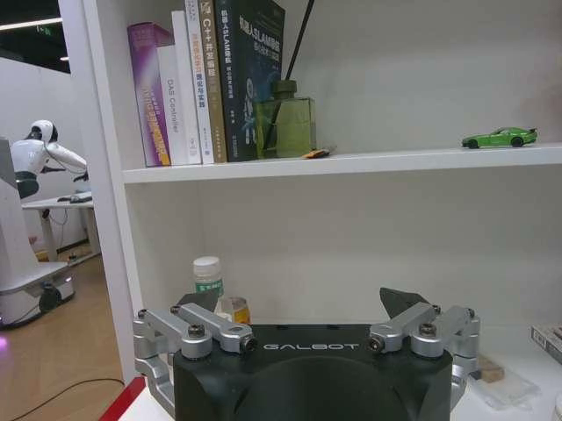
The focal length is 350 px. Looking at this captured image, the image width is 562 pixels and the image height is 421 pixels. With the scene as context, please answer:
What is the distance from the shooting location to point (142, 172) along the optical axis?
473mm

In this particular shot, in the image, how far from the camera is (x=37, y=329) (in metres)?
2.283

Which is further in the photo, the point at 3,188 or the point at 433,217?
the point at 3,188

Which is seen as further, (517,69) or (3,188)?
(3,188)

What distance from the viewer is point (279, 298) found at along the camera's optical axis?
0.733 meters

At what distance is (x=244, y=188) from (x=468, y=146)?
406 mm

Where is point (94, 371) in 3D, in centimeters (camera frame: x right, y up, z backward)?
(-99.4, -82.5, -180.5)

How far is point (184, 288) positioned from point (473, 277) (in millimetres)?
545

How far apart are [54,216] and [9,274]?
1.749 meters

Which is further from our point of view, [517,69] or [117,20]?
[517,69]

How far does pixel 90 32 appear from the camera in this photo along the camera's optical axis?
0.443 metres

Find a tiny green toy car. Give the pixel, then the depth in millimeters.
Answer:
(500,137), 428 millimeters

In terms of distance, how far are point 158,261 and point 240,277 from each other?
0.218 metres

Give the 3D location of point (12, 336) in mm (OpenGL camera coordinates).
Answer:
(-1744, -783, -2211)

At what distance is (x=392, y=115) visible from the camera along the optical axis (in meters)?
0.616

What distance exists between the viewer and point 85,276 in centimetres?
318.9

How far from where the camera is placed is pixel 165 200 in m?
0.589

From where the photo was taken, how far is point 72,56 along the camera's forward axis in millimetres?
700
